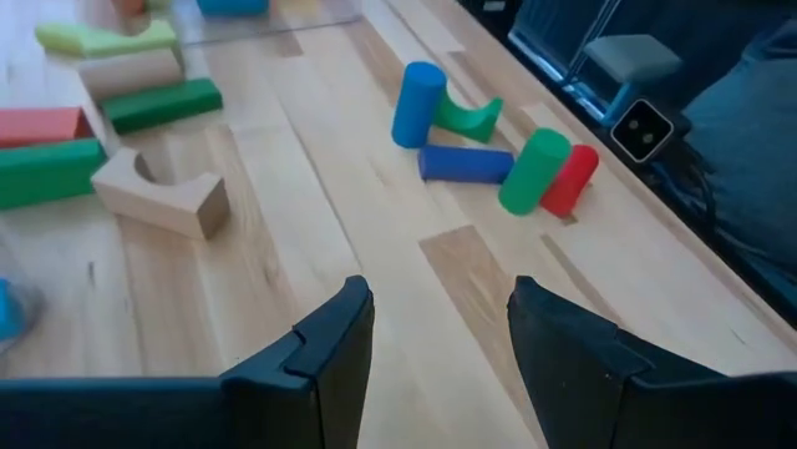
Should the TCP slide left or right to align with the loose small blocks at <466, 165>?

right

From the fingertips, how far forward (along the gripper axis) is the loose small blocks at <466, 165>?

8.1 in

